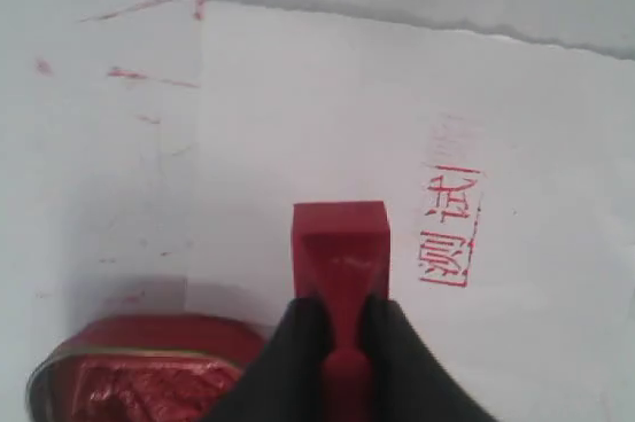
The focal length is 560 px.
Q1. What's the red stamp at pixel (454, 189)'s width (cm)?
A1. It measures about 1.8 centimetres.

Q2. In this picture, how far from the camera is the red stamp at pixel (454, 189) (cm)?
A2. 18.1 centimetres from the camera.

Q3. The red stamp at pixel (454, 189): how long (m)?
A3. I'd guess 0.041 metres.

